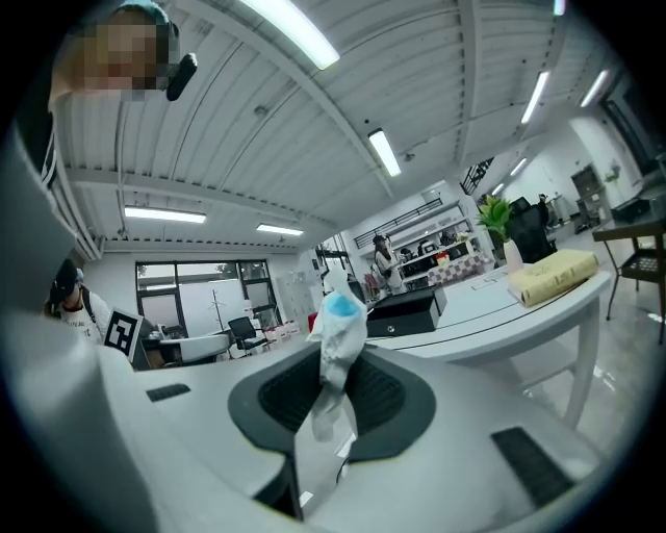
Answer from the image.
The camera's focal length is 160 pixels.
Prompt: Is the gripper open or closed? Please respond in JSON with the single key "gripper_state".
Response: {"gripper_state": "closed"}

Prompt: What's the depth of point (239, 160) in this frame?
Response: Approximately 1.75 m.

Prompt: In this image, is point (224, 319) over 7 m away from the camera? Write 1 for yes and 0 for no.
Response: 0

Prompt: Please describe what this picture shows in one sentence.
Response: A fisheye view of a bright indoor workspace shows a gripper with dark pads holding a crumpled white and blue item, near a white table with a black box, a yellow book-like object and a green plant, with several people around the room.

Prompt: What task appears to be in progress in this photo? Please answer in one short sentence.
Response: A crumpled white and blue item is being held and moved by a gripper.

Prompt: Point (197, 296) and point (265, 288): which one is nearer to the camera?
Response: Point (197, 296).

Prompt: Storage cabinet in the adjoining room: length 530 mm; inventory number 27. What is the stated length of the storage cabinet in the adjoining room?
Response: 530 mm

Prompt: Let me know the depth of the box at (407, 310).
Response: Approximately 0.53 m.

